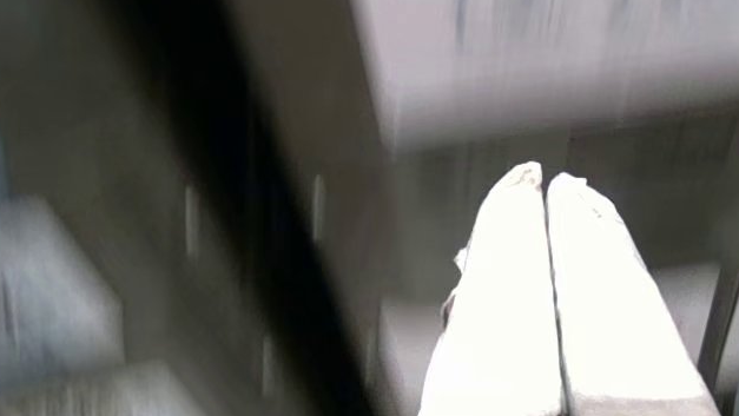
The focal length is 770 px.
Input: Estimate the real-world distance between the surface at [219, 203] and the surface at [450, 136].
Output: 13.4 cm
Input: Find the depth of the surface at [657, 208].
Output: 35.9 cm
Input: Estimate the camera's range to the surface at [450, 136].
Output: 31.8 cm
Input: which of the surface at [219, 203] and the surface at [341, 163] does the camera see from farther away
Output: The surface at [219, 203]
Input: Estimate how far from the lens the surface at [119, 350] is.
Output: 41.9 cm
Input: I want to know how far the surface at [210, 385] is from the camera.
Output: 46.4 cm
